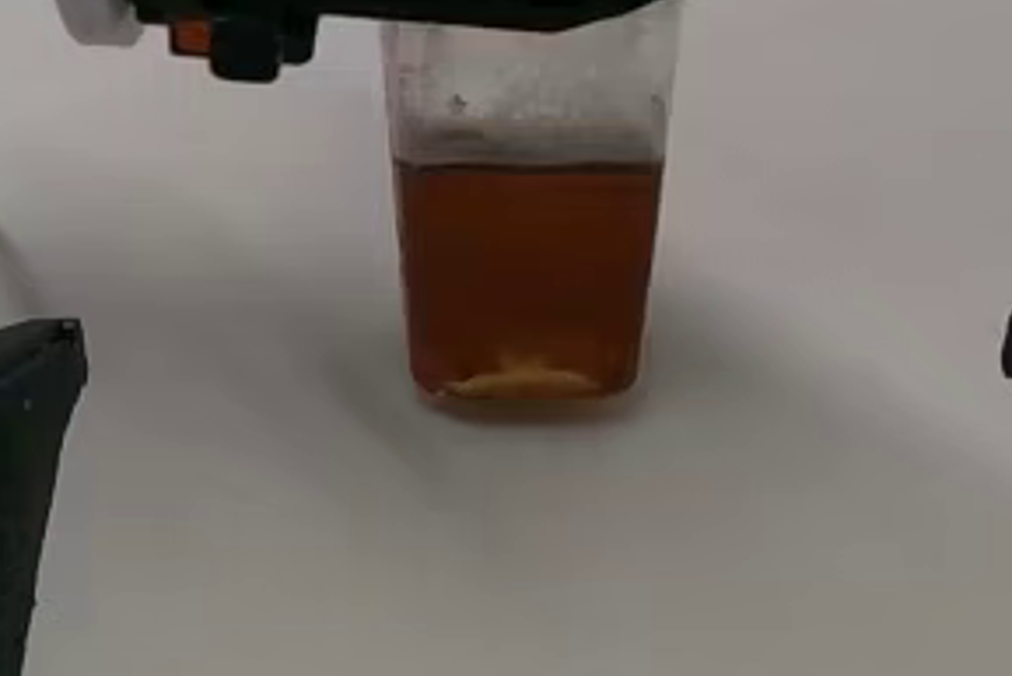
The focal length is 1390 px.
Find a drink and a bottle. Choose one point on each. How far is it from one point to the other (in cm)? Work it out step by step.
Drink: at (523, 257), depth ≈ 28.3 cm
Bottle: at (523, 141), depth ≈ 26.6 cm
Offset across the image ≈ 2.2 cm
Depth offset = 28.3 - 26.6 = 1.7 cm
Total distance = √(offset across the image² + depth offset²) = √(2.2² + 1.7²) = 2.8 cm
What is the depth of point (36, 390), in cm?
9.2
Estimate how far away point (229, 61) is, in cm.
26.5
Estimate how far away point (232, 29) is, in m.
0.26
